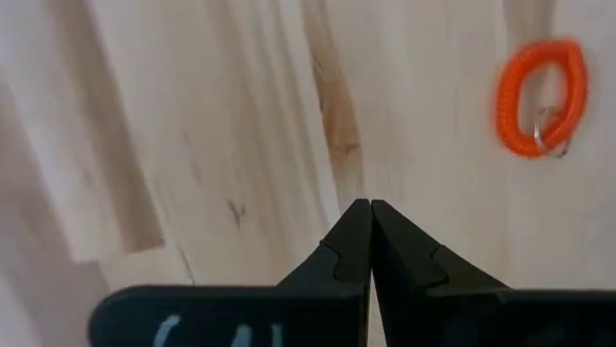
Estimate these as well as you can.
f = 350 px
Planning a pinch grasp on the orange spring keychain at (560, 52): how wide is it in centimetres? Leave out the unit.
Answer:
4
